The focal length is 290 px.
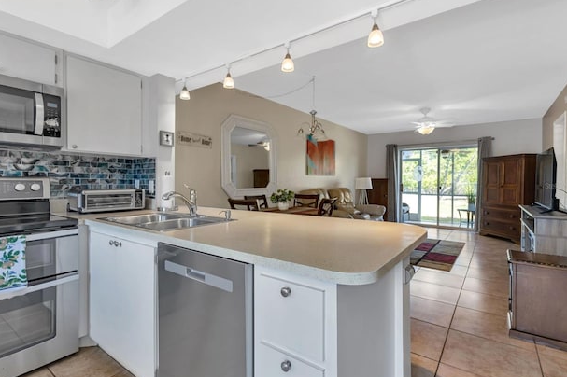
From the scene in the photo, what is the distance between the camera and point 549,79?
3.79 m

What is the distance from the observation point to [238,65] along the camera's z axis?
250cm

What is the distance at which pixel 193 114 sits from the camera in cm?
351

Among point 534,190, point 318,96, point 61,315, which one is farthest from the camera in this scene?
point 534,190

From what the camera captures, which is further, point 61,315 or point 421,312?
point 421,312

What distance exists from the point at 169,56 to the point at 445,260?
4358 millimetres

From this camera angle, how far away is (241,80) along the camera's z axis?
3.70 metres

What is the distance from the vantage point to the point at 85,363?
74.1 inches

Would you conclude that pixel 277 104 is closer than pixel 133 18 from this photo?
No

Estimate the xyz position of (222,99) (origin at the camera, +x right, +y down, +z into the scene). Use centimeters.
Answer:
(-83, -121, 389)

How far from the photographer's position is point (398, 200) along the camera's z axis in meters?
7.80

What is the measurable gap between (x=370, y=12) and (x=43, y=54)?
7.49ft

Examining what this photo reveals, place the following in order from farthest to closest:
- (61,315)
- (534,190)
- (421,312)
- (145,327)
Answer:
(534,190) → (421,312) → (61,315) → (145,327)

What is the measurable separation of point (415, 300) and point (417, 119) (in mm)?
4383

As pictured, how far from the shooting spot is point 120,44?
6.95 ft

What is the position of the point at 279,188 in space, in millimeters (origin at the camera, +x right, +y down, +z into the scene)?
(-69, -10, 4957)

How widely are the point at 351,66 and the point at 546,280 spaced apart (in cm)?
261

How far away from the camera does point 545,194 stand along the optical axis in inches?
149

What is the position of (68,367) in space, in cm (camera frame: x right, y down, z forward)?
(-138, 115, 184)

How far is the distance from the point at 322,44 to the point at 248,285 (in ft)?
5.80

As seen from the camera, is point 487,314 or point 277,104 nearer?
point 487,314

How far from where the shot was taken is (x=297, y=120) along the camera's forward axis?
5430 millimetres

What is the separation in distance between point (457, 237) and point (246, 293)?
6.20 metres
